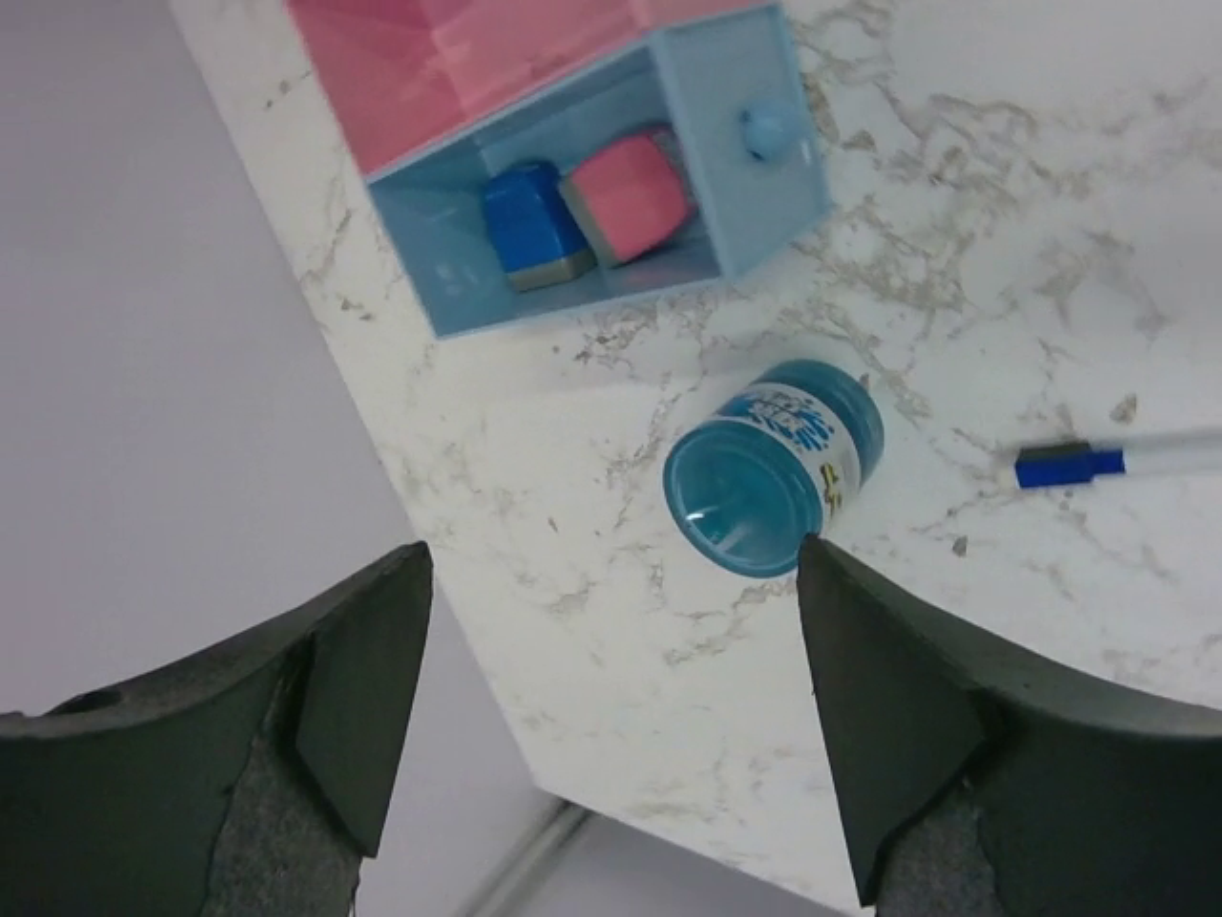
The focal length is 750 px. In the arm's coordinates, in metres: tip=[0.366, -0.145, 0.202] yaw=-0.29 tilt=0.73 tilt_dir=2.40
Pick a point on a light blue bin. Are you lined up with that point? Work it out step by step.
Light blue bin: at (755, 211)
Going straight down, the gripper lands at: (939, 292)
Error right in the image ≈ -0.045 m
Error up in the image ≈ 0.033 m
Image right, in the arm's axes = (cos(yaw), sin(yaw)) = (cos(-0.29), sin(-0.29)) = (0.958, -0.286)
Image up, in the arm's axes = (-sin(yaw), cos(yaw)) = (0.286, 0.958)
Move = error right × image right + error up × image up = -0.045 × (0.958, -0.286) + 0.033 × (0.286, 0.958) = (-0.034, 0.044) m
Goal = tip + move = (0.366, -0.145) + (-0.034, 0.044) = (0.332, -0.101) m
Length of the move = √((-0.034)² + 0.044²) = 0.056 m
Lined up (within 0.02 m)? 0.056 ≥ 0.02, so no
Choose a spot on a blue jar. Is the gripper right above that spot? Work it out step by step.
Blue jar: at (774, 469)
Going straight down, the gripper lands at: (939, 292)
Error right in the image ≈ -0.022 m
Error up in the image ≈ -0.049 m
Image right, in the arm's axes = (cos(yaw), sin(yaw)) = (cos(-0.29), sin(-0.29)) = (0.958, -0.286)
Image up, in the arm's axes = (-sin(yaw), cos(yaw)) = (0.286, 0.958)
Move = error right × image right + error up × image up = -0.022 × (0.958, -0.286) + (-0.049) × (0.286, 0.958) = (-0.035, -0.041) m
Goal = tip + move = (0.366, -0.145) + (-0.035, -0.041) = (0.331, -0.186) m
Length of the move = √((-0.035)² + (-0.041)²) = 0.054 m
Lined up (within 0.02 m)? 0.054 ≥ 0.02, so no
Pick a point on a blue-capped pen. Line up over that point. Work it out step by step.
Blue-capped pen: at (1127, 459)
Going straight down, the gripper lands at: (939, 292)
Error right in the image ≈ 0.075 m
Error up in the image ≈ -0.043 m
Image right, in the arm's axes = (cos(yaw), sin(yaw)) = (cos(-0.29), sin(-0.29)) = (0.958, -0.286)
Image up, in the arm's axes = (-sin(yaw), cos(yaw)) = (0.286, 0.958)
Move = error right × image right + error up × image up = 0.075 × (0.958, -0.286) + (-0.043) × (0.286, 0.958) = (0.060, -0.063) m
Goal = tip + move = (0.366, -0.145) + (0.060, -0.063) = (0.426, -0.208) m
Length of the move = √(0.060² + (-0.063)²) = 0.087 m
Lined up before the move (within 0.02 m)? 0.087 ≥ 0.02, so no
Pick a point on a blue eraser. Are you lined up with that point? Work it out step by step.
Blue eraser: at (531, 220)
Going straight down, the gripper lands at: (939, 292)
Error right in the image ≈ -0.171 m
Error up in the image ≈ 0.003 m
Image right, in the arm's axes = (cos(yaw), sin(yaw)) = (cos(-0.29), sin(-0.29)) = (0.958, -0.286)
Image up, in the arm's axes = (-sin(yaw), cos(yaw)) = (0.286, 0.958)
Move = error right × image right + error up × image up = -0.171 × (0.958, -0.286) + 0.003 × (0.286, 0.958) = (-0.163, 0.052) m
Goal = tip + move = (0.366, -0.145) + (-0.163, 0.052) = (0.203, -0.093) m
Length of the move = √((-0.163)² + 0.052²) = 0.171 m
Lined up (within 0.02 m)? 0.171 ≥ 0.02, so no
